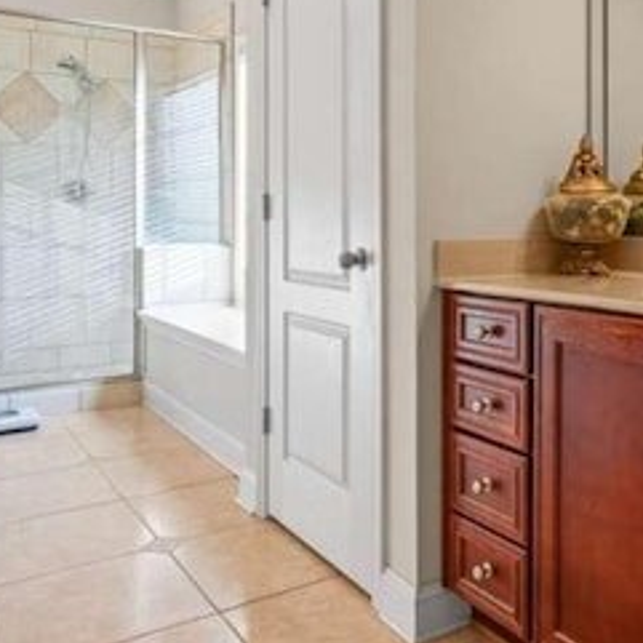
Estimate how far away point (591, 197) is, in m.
1.987
